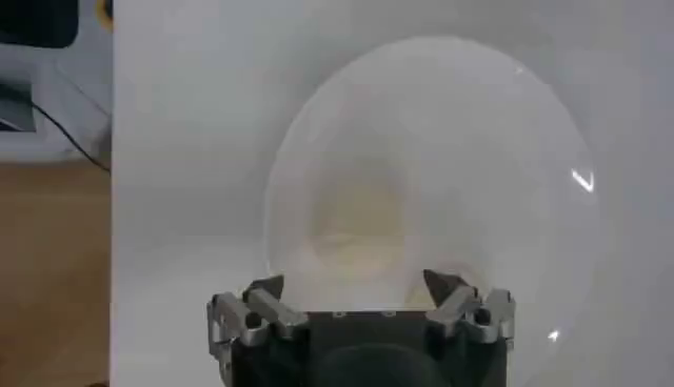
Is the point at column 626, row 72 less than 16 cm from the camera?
no
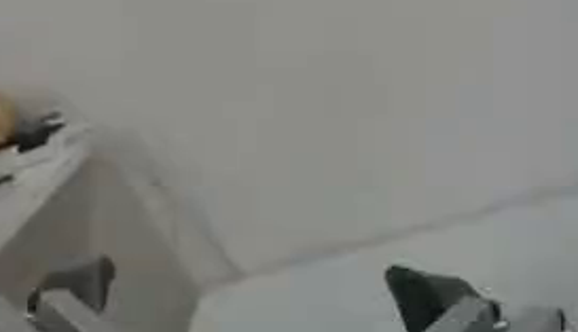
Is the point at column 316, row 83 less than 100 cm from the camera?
yes
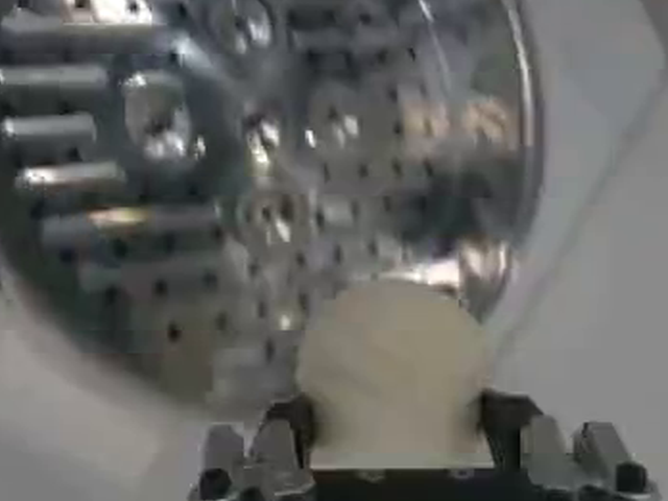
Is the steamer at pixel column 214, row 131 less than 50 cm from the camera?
yes
